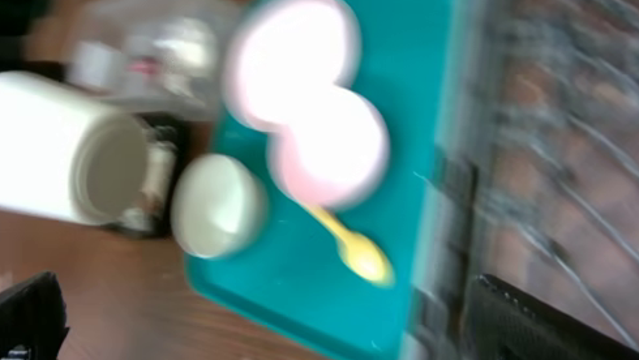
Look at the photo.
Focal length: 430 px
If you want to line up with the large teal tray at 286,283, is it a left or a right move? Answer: right
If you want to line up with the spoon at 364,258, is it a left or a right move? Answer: right
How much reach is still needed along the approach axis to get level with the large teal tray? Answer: around 28.0cm
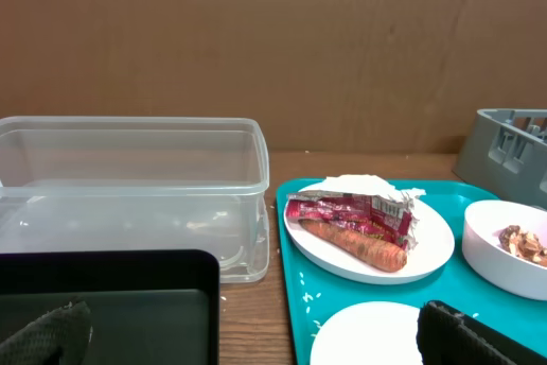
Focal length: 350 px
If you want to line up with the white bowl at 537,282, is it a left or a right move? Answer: right
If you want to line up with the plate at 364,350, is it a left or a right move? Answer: right
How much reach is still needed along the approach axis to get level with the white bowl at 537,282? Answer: around 17.2cm
